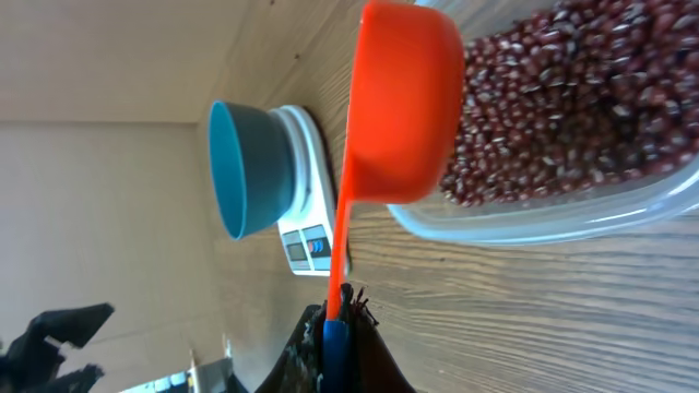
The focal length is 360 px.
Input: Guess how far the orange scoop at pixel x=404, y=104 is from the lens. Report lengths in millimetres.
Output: It's 93 millimetres away.
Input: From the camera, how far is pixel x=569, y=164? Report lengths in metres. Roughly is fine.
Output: 0.16 metres from the camera.
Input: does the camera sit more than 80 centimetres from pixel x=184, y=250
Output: Yes.
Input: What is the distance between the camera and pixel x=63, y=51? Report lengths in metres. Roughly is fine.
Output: 0.63 metres, roughly.
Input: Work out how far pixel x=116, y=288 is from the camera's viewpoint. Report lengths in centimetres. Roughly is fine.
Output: 101 centimetres or so.
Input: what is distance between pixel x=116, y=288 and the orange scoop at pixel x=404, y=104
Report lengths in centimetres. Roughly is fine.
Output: Looks like 118 centimetres.
